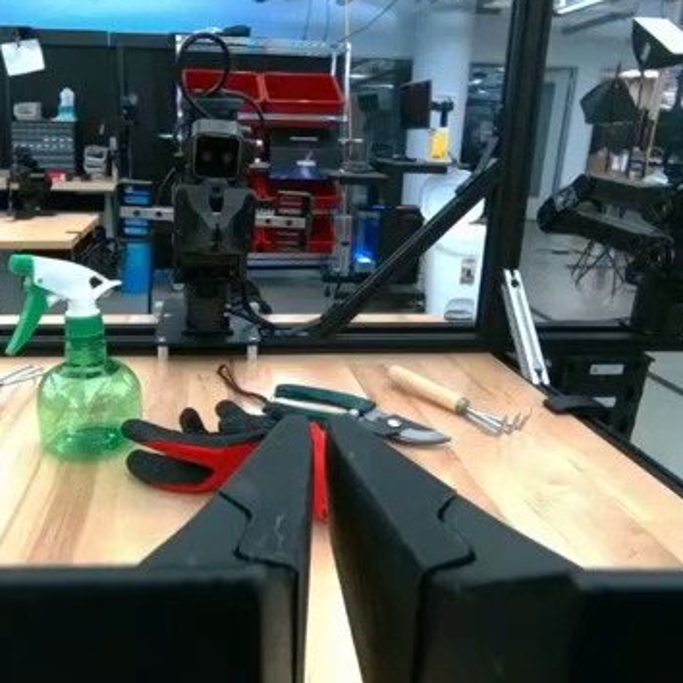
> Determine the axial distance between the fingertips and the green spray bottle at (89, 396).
359 mm
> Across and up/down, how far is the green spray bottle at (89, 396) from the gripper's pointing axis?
151 mm to the left, then 157 mm down
